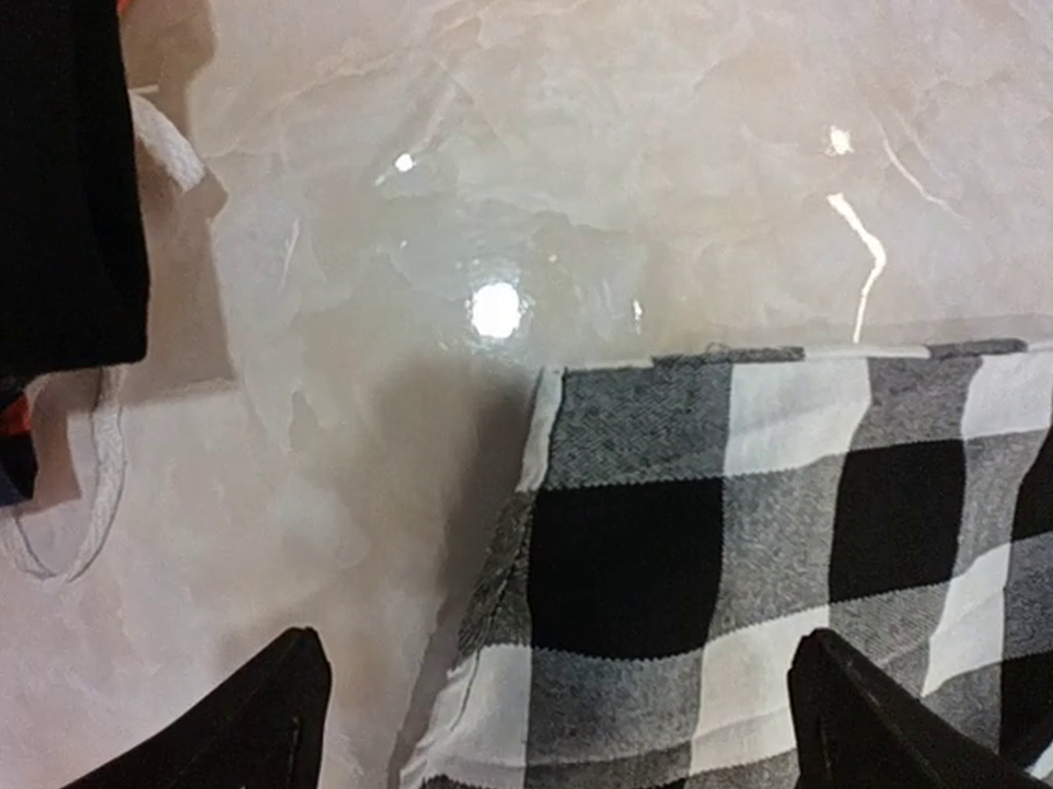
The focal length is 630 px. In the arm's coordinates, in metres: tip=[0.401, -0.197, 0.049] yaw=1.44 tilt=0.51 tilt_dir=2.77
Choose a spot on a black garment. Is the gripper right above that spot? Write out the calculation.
Black garment: pixel (41, 132)
Where the gripper would land: (535, 598)
Gap right in the picture ≈ -0.081 m
Gap up in the picture ≈ 0.082 m
Picture right, in the arm's axes = (cos(yaw), sin(yaw)) = (cos(1.44), sin(1.44)) = (0.130, 0.991)
Picture up, in the arm's axes = (-sin(yaw), cos(yaw)) = (-0.991, 0.130)
Move = gap right · picture right + gap up · picture up = -0.081 · (0.130, 0.991) + 0.082 · (-0.991, 0.130) = (-0.092, -0.070) m
Target = tip + move = (0.401, -0.197) + (-0.092, -0.070) = (0.309, -0.267) m
Length of the move = √((-0.092)² + (-0.070)²) = 0.116 m
Lined up (within 0.02 m)? 0.116 ≥ 0.02, so no
